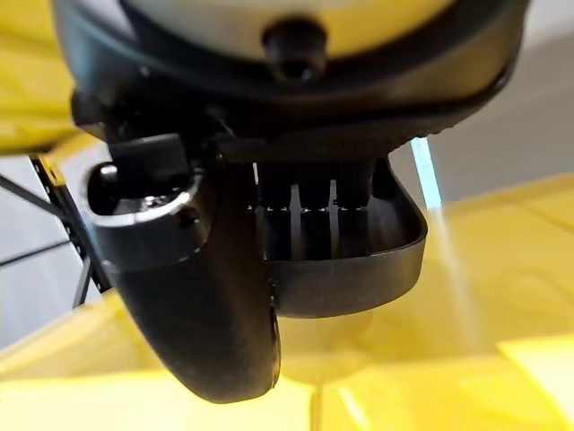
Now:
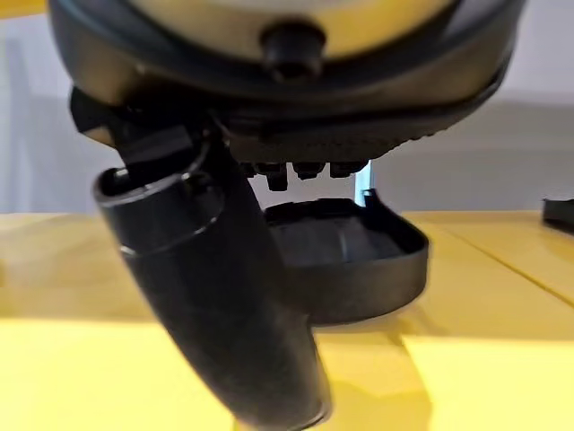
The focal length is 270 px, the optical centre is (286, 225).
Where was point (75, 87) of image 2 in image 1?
on the gripper
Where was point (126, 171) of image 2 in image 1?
on the gripper
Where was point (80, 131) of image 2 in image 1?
on the gripper
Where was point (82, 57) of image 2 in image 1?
on the gripper
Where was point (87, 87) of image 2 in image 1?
on the gripper
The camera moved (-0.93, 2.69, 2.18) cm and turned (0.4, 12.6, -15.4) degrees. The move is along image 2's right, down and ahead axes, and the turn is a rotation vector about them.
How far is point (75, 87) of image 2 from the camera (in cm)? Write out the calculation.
Same point in image 1: it moves with the camera, so can't triangulate
Depth by eye ≈ 6.0 cm
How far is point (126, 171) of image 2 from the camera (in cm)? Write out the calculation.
Same point in image 1: it moves with the camera, so can't triangulate
Depth by eye ≈ 6.0 cm
